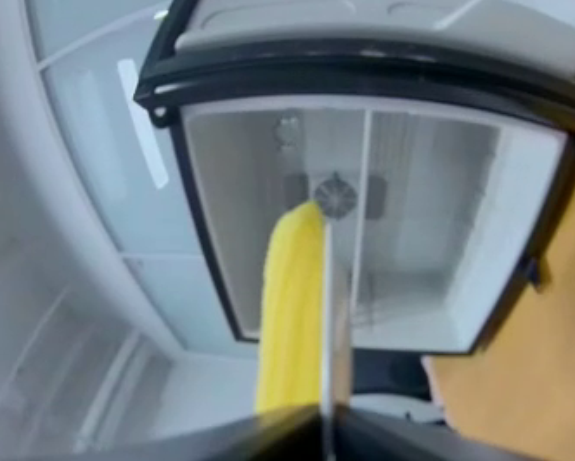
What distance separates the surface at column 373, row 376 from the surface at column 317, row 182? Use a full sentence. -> The 3D distance between the surface at column 373, row 376 and the surface at column 317, row 182 comes to 119.4 centimetres.
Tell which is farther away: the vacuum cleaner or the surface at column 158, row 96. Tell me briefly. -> The camera can't see the vacuum cleaner from here.
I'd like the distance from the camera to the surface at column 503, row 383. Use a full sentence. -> Looking through the camera, the surface at column 503, row 383 is about 28.2 centimetres away.
